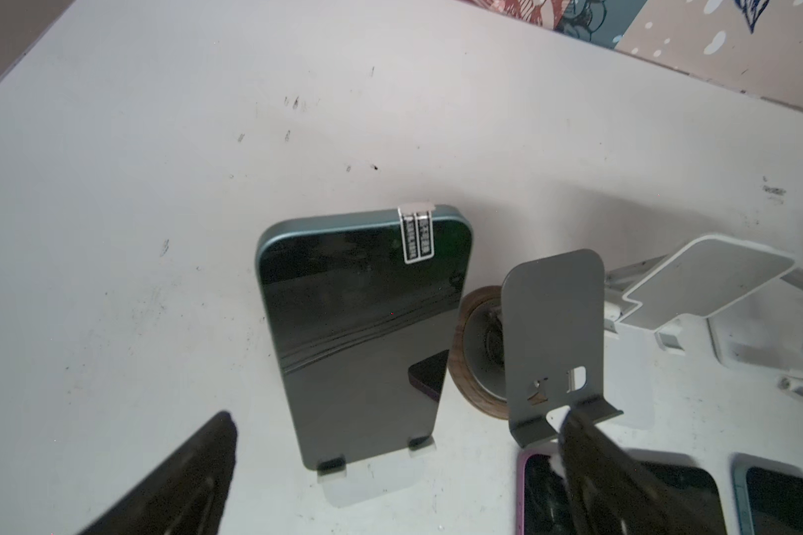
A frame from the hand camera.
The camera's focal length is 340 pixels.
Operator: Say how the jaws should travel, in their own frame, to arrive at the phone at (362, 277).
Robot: left by 10 millimeters, then up by 26 millimeters, then forward by 32 millimeters
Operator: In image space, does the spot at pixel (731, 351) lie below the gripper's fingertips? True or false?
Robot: false
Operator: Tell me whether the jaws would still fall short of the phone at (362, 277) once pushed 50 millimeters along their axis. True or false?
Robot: false
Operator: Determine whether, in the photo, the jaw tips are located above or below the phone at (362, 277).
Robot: below
